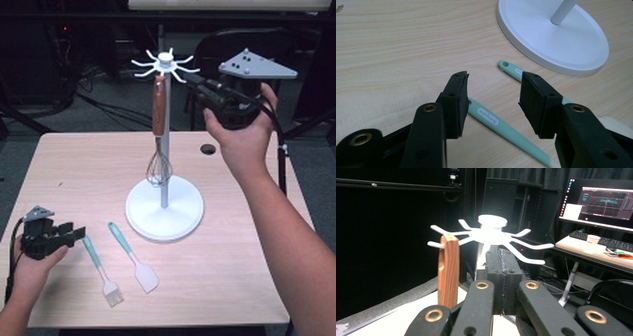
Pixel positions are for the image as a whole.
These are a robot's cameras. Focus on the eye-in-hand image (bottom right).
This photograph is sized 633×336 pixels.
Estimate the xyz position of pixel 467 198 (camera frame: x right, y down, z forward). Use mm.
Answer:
(-148, -481, 1369)

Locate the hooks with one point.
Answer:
[490, 237]

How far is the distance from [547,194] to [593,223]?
0.58 meters

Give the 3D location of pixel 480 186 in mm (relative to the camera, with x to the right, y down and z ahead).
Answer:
(-36, -617, 1419)

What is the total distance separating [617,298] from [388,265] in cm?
153.3

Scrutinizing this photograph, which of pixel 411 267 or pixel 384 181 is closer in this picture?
pixel 384 181

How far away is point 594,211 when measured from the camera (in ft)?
4.18

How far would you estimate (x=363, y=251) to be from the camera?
3.538 feet

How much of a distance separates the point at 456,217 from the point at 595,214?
1.29m

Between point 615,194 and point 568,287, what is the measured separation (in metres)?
0.90

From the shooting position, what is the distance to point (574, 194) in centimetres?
133.7

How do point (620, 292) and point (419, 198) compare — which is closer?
point (620, 292)

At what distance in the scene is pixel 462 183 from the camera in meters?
1.34

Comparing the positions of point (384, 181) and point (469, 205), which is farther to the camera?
point (469, 205)

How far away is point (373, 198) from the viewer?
1012 mm

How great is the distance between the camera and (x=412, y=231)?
1304mm

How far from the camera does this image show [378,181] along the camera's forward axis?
3.076ft

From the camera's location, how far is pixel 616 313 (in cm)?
91.4
